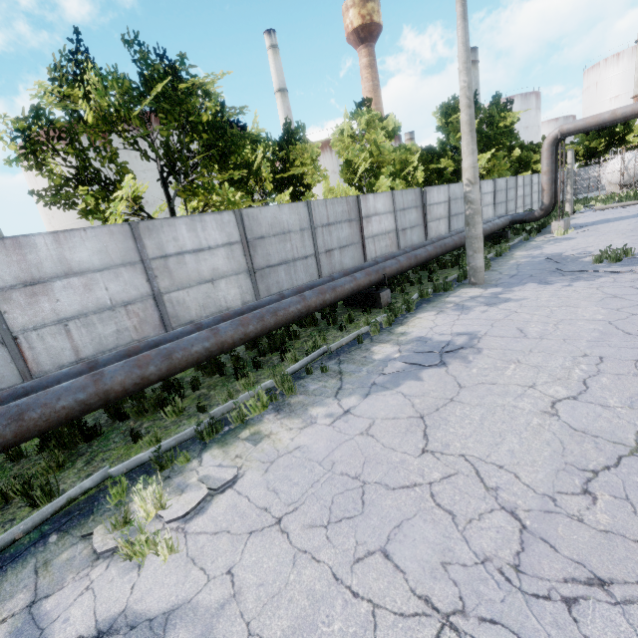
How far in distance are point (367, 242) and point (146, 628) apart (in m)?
13.4

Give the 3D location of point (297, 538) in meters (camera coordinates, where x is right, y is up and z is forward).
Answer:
(-0.21, -2.12, 3.07)

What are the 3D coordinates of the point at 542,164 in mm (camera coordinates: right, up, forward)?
(12014, 8268, 17125)

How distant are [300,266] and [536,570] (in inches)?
394

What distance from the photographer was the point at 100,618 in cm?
271

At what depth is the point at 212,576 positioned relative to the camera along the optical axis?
2.88m

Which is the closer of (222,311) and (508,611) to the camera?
(508,611)

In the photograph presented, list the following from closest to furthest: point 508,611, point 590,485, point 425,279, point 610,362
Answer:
point 508,611, point 590,485, point 610,362, point 425,279

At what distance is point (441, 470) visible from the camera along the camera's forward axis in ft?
11.6

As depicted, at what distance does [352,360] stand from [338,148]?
49.1 feet

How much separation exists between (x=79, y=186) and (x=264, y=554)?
12041mm

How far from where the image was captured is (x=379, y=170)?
59.6 feet

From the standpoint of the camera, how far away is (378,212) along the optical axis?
14555 millimetres

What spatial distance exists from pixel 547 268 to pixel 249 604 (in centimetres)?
1236

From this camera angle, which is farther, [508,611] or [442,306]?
[442,306]

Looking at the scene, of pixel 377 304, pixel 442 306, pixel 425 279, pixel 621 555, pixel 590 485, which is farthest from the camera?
pixel 425 279

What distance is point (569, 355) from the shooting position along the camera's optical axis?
209 inches

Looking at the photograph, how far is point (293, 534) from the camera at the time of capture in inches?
123

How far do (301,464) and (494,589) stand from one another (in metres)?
2.27

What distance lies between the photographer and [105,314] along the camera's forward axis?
7.41 meters

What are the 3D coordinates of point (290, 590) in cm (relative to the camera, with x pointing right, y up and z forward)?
(-24, -225, 264)

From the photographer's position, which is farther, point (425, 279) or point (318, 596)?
point (425, 279)

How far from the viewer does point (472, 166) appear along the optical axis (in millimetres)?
9516
